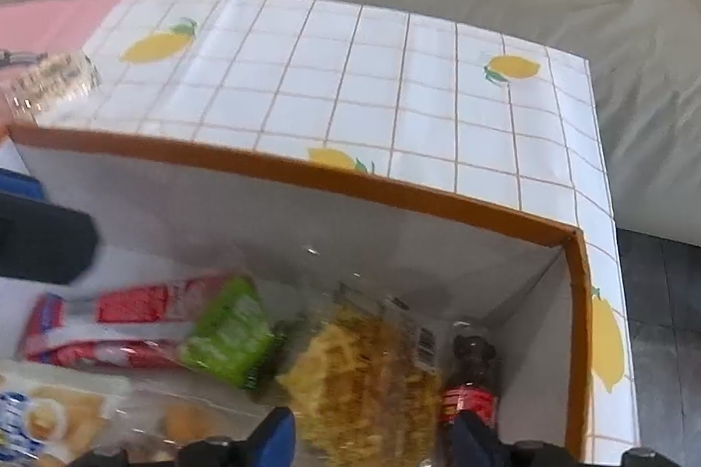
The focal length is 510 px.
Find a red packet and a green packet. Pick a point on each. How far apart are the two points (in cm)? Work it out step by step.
Red packet: at (111, 324), depth: about 25.2 cm
Green packet: at (231, 333), depth: about 24.4 cm
Difference across the image: about 7.4 cm
Depth difference = 25.2 - 24.4 = 0.8 cm
Straight-line distance = sqrt(difference across the image^2 + depth difference^2) = sqrt(7.4^2 + 0.8^2) = 7.4 cm
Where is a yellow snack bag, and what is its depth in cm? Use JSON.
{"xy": [363, 392], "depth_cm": 22.7}
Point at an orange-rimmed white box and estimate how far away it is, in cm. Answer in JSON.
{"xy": [282, 168], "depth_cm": 20.3}
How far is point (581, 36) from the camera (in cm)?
48.7
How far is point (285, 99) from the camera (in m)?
0.369
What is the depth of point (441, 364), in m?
0.268
